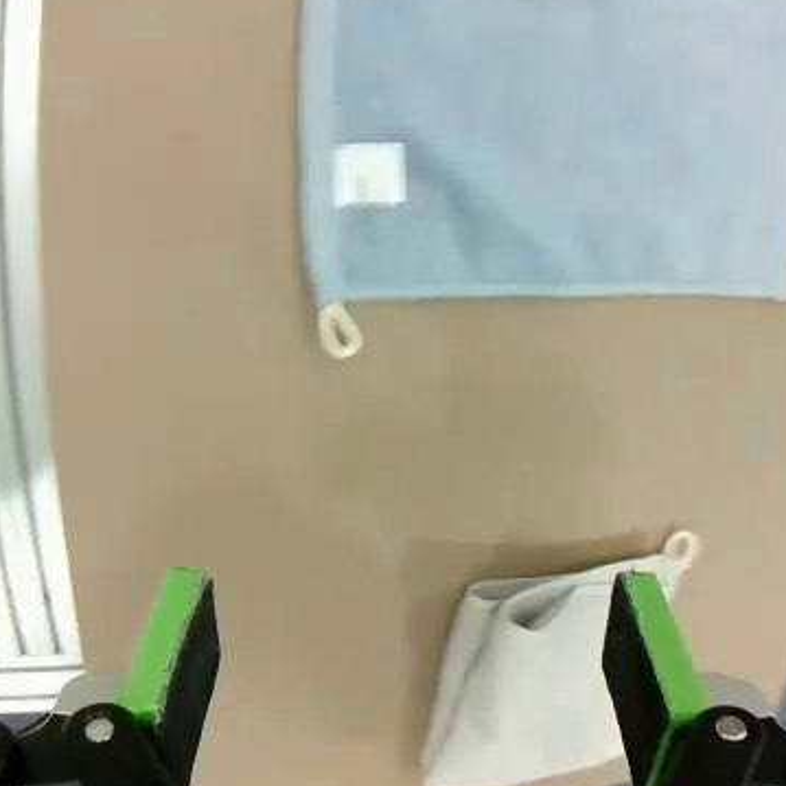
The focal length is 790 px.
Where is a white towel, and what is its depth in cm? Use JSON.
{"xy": [522, 712], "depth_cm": 51.6}
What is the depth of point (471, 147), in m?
0.422
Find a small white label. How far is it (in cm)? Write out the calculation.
Location: (371, 169)
Edges: (333, 175), (403, 175)
Size in pixels = 403 − 333 = 70 px
Real size ≈ 3.8 cm
Distance = focal length × real size / size in pixels = 790 × 3.8 / 70 = 42.9 cm
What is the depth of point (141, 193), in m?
0.376
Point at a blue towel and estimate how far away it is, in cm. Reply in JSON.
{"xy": [559, 49], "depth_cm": 42.2}
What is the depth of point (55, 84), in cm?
34.6
